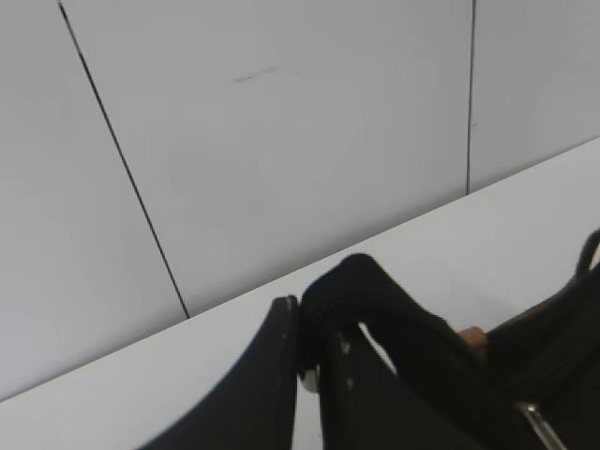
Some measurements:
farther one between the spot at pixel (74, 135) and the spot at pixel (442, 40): The spot at pixel (442, 40).
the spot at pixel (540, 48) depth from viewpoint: 633 mm.
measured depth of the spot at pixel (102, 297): 488 mm.
